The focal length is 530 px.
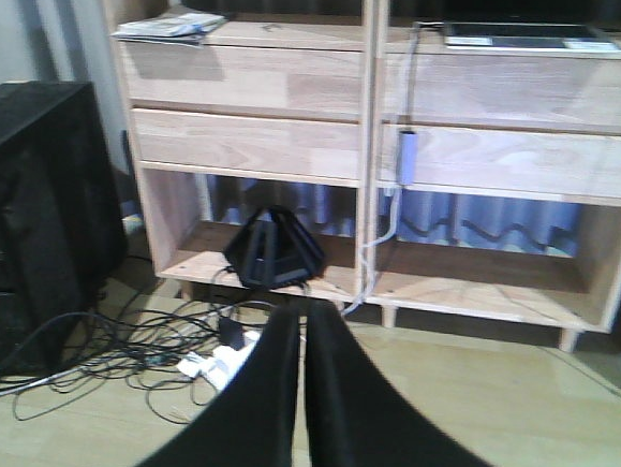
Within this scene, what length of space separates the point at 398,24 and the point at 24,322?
1.111 metres

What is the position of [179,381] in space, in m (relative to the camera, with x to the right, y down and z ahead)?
(-0.319, 0.360, 1.311)

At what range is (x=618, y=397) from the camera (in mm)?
1275

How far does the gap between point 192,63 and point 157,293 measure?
2.395 feet

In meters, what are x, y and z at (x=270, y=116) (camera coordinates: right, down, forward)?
(-0.090, -0.265, 1.187)

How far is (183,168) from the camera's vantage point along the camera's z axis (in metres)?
1.306

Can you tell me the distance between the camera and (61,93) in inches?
54.30

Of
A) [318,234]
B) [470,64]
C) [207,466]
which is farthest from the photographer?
[318,234]

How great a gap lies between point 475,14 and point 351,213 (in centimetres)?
68.6

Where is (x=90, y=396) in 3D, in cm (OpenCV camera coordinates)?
(-52.6, 39.0, 128.9)

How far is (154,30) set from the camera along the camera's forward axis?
1.118 meters

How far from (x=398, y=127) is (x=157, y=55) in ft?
1.830

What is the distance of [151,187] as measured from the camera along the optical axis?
138.3 cm

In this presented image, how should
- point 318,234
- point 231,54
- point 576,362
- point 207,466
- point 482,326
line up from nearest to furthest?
point 207,466, point 231,54, point 576,362, point 482,326, point 318,234

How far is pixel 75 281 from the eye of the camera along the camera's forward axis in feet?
4.659

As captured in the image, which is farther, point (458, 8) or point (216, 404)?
point (458, 8)

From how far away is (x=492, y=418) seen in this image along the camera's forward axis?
1.234 m

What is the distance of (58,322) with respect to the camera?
133.5 cm

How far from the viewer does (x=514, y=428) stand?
3.970 ft

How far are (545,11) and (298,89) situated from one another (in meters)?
0.556

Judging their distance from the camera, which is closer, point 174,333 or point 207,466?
point 207,466

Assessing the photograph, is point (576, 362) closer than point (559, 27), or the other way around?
point (559, 27)

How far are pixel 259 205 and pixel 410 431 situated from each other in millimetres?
1643
